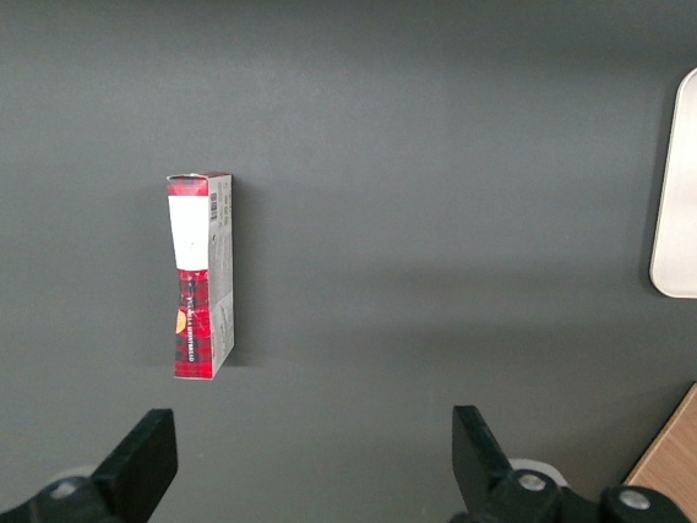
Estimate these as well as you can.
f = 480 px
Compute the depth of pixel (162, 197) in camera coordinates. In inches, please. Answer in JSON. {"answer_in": 20.8}
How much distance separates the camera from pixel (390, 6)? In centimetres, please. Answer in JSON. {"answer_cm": 49.4}
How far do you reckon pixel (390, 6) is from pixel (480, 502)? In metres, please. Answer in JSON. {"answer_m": 0.503}
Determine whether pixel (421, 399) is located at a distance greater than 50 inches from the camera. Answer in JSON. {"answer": false}
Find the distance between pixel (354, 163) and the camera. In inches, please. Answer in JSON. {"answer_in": 20.7}
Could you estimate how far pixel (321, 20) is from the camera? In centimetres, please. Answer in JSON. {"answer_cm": 49.6}
